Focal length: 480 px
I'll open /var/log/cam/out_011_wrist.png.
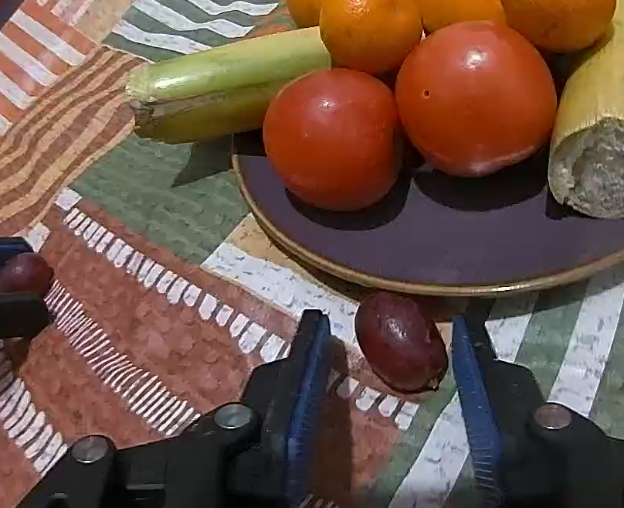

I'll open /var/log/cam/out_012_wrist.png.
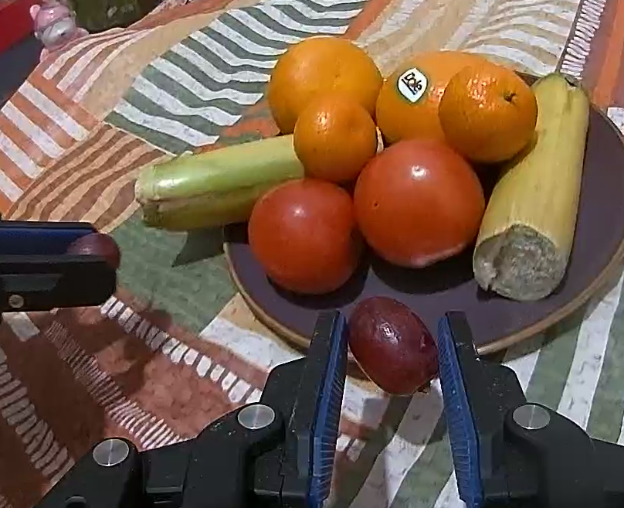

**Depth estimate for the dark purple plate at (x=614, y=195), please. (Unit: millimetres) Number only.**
168

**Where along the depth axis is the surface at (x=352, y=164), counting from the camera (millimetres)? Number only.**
184

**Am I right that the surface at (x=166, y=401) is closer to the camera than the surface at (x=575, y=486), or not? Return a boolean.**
False

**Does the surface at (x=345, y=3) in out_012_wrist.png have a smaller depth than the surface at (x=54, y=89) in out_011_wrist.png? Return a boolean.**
False

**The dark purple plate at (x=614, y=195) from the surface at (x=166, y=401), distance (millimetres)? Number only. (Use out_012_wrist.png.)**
199

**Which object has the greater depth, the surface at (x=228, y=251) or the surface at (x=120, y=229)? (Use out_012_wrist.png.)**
surface at (x=120, y=229)

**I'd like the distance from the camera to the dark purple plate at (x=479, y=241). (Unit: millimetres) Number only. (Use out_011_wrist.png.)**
133

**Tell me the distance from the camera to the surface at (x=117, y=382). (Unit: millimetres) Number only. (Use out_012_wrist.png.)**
188

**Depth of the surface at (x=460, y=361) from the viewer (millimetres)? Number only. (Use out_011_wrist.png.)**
103

